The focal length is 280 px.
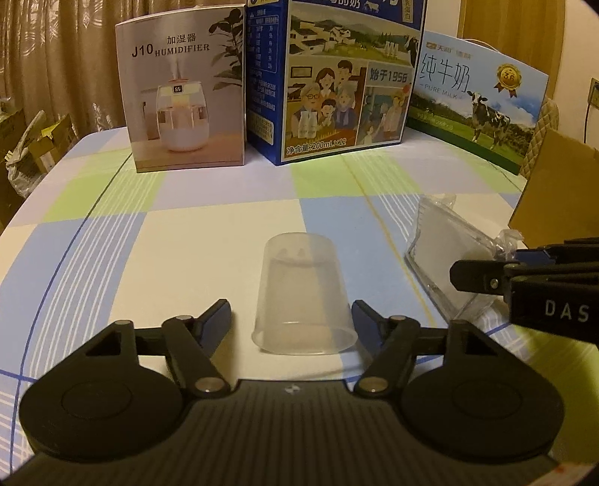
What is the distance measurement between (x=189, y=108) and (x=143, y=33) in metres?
0.101

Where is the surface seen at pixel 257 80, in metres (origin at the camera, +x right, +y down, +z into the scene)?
(-0.040, -0.178, 0.282)

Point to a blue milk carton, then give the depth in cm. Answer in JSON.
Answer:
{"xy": [337, 82], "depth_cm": 28.2}

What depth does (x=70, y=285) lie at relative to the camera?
16.9 cm

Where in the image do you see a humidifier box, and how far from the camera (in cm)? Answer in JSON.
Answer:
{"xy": [184, 100], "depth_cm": 25.0}

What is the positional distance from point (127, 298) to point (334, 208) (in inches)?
7.62

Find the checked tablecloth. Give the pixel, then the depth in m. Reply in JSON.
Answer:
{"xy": [187, 232], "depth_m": 0.225}

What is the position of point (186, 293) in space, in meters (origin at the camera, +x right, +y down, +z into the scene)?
(-0.072, 0.038, 0.179)

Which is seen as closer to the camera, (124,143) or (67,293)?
(67,293)

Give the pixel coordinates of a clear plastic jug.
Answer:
[442, 254]

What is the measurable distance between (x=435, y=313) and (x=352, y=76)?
0.883 ft

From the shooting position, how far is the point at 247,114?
1.094ft

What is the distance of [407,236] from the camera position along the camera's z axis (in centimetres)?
23.6

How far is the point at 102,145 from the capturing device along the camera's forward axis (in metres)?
0.364

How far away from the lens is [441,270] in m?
0.166

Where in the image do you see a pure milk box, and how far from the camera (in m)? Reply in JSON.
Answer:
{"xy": [476, 100], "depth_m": 0.368}

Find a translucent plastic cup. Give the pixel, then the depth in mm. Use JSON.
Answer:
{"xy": [303, 295], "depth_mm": 141}

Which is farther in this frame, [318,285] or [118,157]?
[118,157]

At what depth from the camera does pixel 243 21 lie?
0.676 ft

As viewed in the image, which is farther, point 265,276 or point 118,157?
point 118,157

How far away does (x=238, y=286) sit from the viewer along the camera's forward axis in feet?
0.613

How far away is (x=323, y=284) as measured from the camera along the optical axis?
0.493 feet

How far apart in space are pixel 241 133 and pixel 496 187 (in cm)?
36.3
